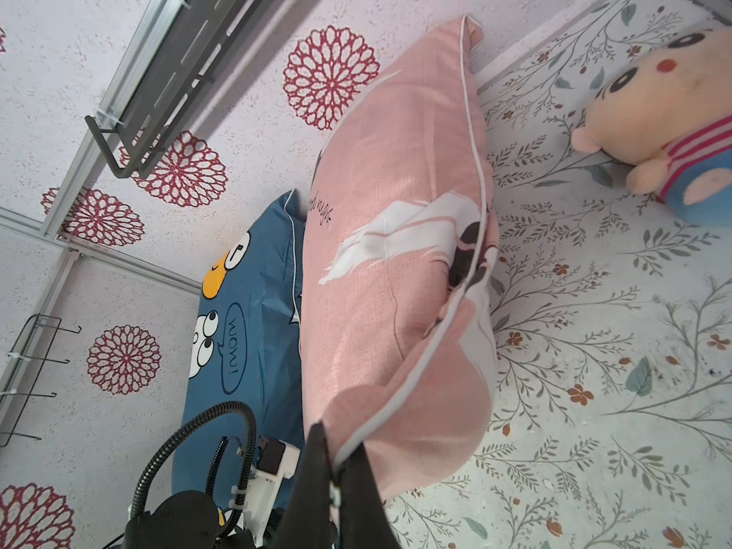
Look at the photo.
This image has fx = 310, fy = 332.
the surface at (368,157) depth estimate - 31.2 centimetres
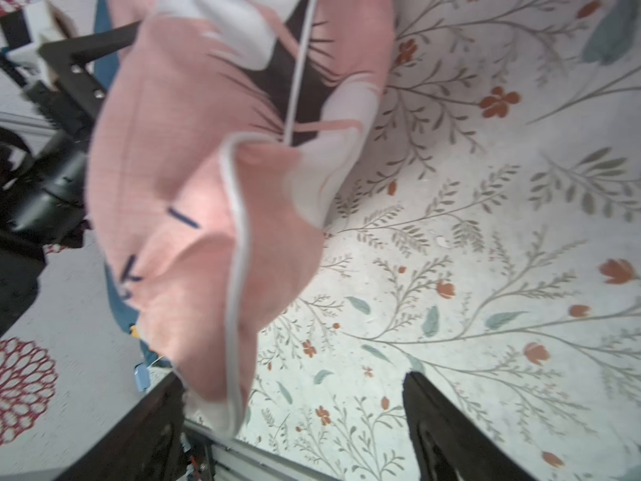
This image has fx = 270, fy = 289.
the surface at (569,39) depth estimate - 15.2 centimetres
